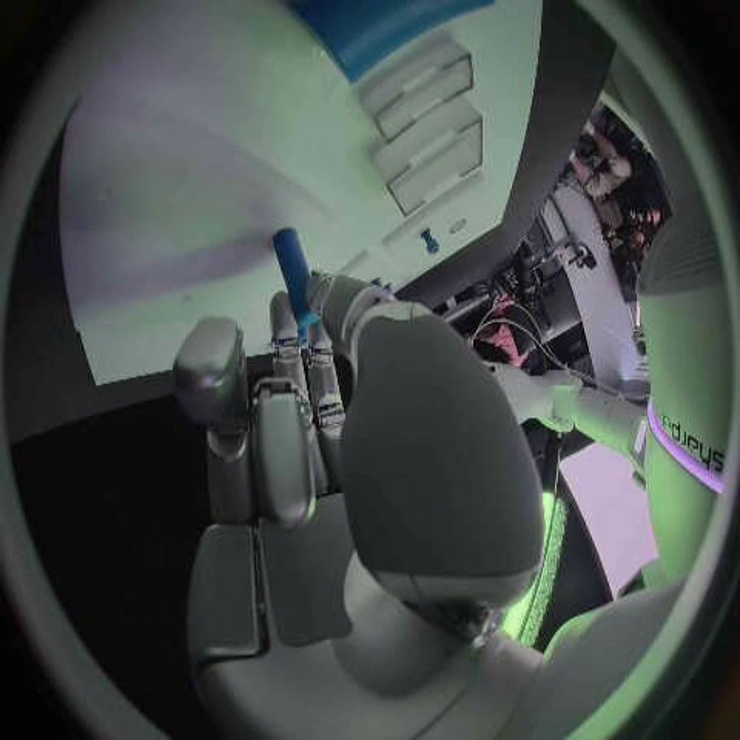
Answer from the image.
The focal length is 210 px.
The range from the camera to the small blue peg at (295, 278) is 11.5cm.
When the surface at (343, 232) and the surface at (235, 259) are compared by camera distance, the farther is the surface at (343, 232).
The image puts the surface at (224, 202) at a depth of 8.0cm.
Seen from the camera, the surface at (409, 141) lies at a depth of 8.5cm.
The image puts the surface at (298, 224) at a depth of 12.3cm.
The distance from the camera to the surface at (307, 176) is 9.5cm.
Looking through the camera, the surface at (269, 219) is about 10.7cm away.
